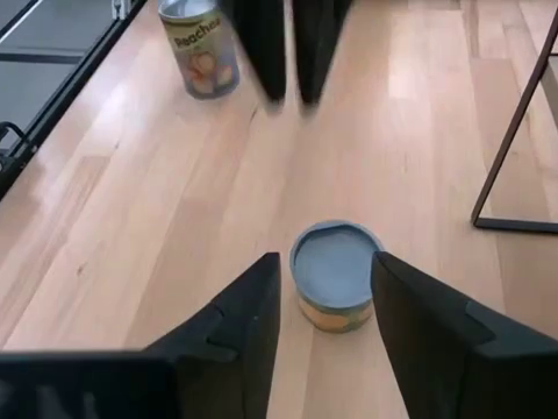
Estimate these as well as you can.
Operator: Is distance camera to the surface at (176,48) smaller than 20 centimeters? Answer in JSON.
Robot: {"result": false}
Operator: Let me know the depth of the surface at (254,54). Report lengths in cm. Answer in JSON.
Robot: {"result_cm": 17.6}
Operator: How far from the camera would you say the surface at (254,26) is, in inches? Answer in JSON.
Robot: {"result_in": 6.6}
